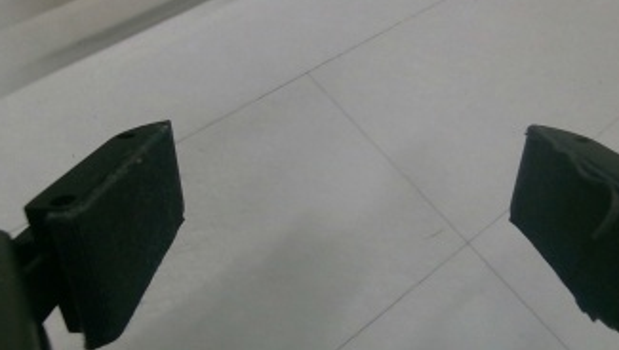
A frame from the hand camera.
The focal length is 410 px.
Q: So how far away from us is the spot at pixel x=343, y=27 in this picture? Tell me briefly.
A: Close to 18.7 centimetres.
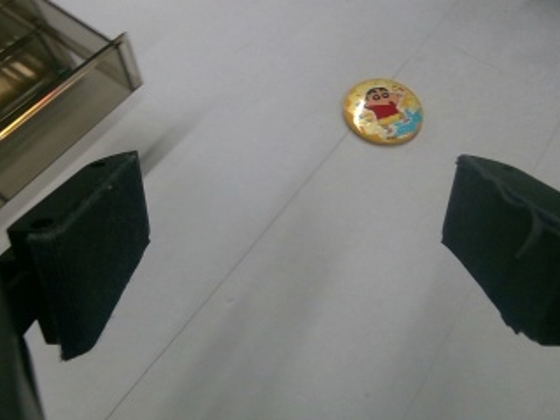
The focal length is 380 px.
Q: So how far away from us is the spot at pixel x=557, y=100 in this picture? Tell me briefly.
A: Close to 22.8 centimetres.
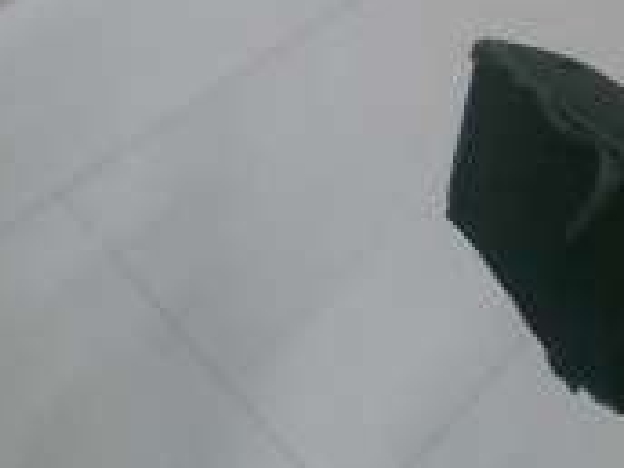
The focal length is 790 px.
Q: So how far away from us is the spot at pixel x=390, y=419 in this picture? Tell me briefly.
A: Close to 17.3 centimetres.
